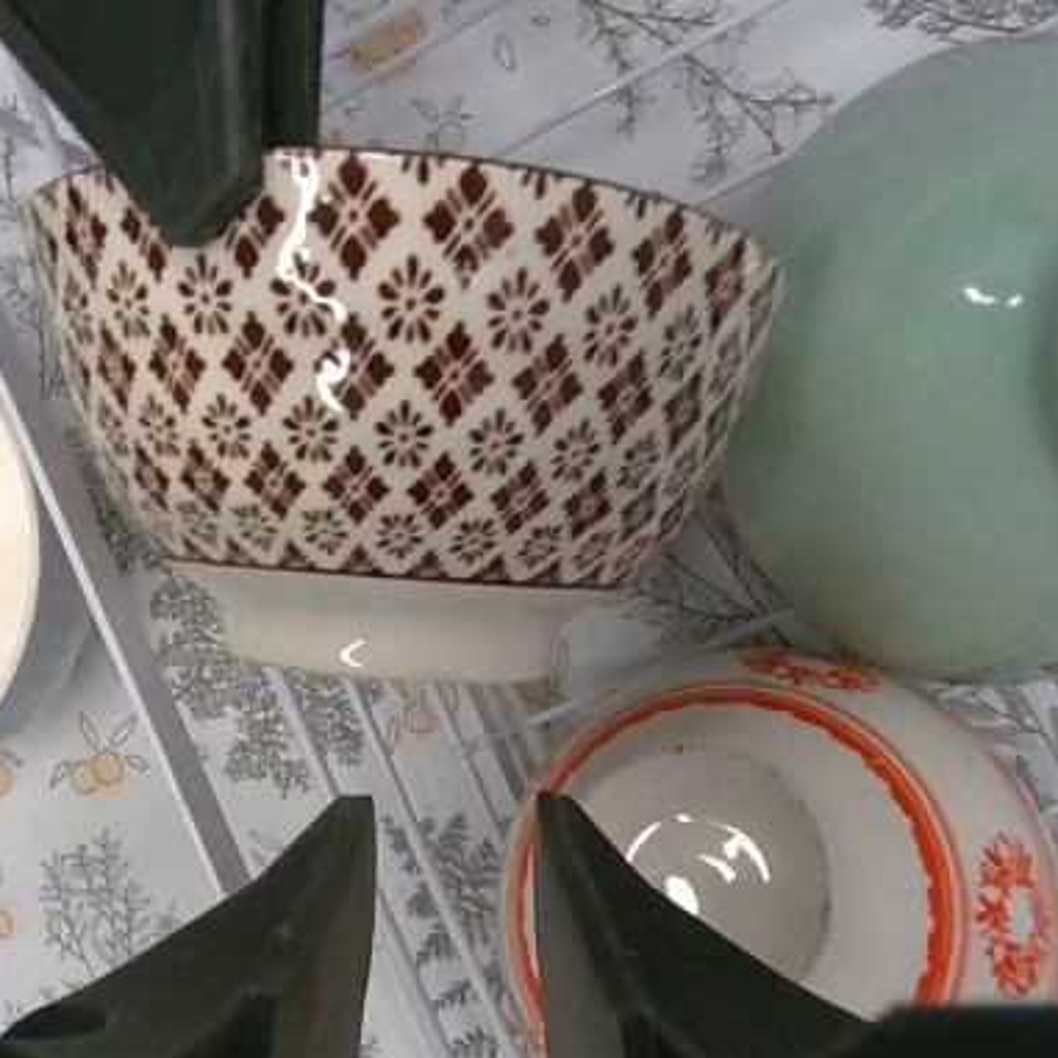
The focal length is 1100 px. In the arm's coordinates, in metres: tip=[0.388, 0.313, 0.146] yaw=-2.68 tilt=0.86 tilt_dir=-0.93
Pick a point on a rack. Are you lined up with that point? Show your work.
Rack: at (495, 734)
Spot straight below the gripper: (558, 741)
Gap right in the picture ≈ -0.016 m
Gap up in the picture ≈ 0.001 m
Picture right, in the arm's axes = (cos(yaw), sin(yaw)) = (cos(-2.68), sin(-2.68)) = (-0.895, -0.445)
Picture up, in the arm's axes = (-sin(yaw), cos(yaw)) = (0.445, -0.895)
Move = gap right * picture right + gap up * picture up = -0.016 * (-0.895, -0.445) + 0.001 * (0.445, -0.895) = (0.015, 0.006) m
New position = tip + move = (0.388, 0.313) + (0.015, 0.006) = (0.403, 0.319) m
Distance to move = sqrt(0.015^2 + 0.006^2) = 0.016 m
Lined up (within 0.02 m)? 0.016 < 0.02, so yes
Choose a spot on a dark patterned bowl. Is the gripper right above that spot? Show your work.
Dark patterned bowl: at (440, 390)
Spot straight below the gripper: (558, 741)
Gap right in the picture ≈ 0.004 m
Gap up in the picture ≈ 0.053 m
Picture right, in the arm's axes = (cos(yaw), sin(yaw)) = (cos(-2.68), sin(-2.68)) = (-0.895, -0.445)
Picture up, in the arm's axes = (-sin(yaw), cos(yaw)) = (0.445, -0.895)
Move = gap right * picture right + gap up * picture up = 0.004 * (-0.895, -0.445) + 0.053 * (0.445, -0.895) = (0.020, -0.049) m
New position = tip + move = (0.388, 0.313) + (0.020, -0.049) = (0.408, 0.264) m
Distance to move = sqrt(0.020^2 + (-0.049)^2) = 0.053 m
Lined up (within 0.02 m)? 0.053 >= 0.02, so no
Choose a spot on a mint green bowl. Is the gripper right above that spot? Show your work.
Mint green bowl: at (1045, 429)
Spot straight below the gripper: (558, 741)
Gap right in the picture ≈ 0.084 m
Gap up in the picture ≈ 0.057 m
Picture right, in the arm's axes = (cos(yaw), sin(yaw)) = (cos(-2.68), sin(-2.68)) = (-0.895, -0.445)
Picture up, in the arm's axes = (-sin(yaw), cos(yaw)) = (0.445, -0.895)
Move = gap right * picture right + gap up * picture up = 0.084 * (-0.895, -0.445) + 0.057 * (0.445, -0.895) = (-0.050, -0.088) m
New position = tip + move = (0.388, 0.313) + (-0.050, -0.088) = (0.338, 0.225) m
Distance to move = sqrt((-0.050)^2 + (-0.088)^2) = 0.101 m
Lined up (within 0.02 m)? 0.101 >= 0.02, so no
